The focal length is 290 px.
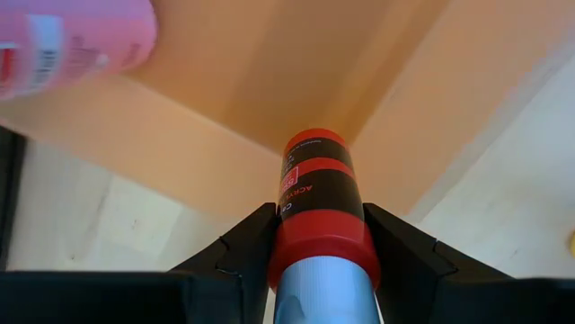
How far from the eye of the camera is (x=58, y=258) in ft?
0.70

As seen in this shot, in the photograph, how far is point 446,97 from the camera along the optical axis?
15.4cm

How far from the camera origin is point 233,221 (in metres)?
0.19

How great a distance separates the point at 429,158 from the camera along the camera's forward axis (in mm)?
170

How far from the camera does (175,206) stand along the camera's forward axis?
0.622 ft

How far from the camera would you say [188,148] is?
0.17m

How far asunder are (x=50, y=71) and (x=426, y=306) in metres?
0.12

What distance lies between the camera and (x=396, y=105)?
157mm

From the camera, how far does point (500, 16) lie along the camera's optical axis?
13.7cm

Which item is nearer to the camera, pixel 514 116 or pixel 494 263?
pixel 514 116

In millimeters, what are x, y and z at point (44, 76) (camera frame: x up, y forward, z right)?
(26, 86, -74)

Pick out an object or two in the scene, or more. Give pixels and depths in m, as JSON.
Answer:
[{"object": "pale cap", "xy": [326, 292], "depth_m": 0.069}]

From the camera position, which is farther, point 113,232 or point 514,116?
point 113,232

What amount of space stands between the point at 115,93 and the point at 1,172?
3.59 inches

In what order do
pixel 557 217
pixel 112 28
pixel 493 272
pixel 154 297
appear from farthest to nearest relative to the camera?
pixel 557 217 > pixel 112 28 > pixel 493 272 > pixel 154 297

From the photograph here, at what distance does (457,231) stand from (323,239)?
0.508 ft

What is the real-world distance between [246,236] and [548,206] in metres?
0.20

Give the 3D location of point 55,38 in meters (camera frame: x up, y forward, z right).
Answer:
(0.037, 0.083, -0.068)
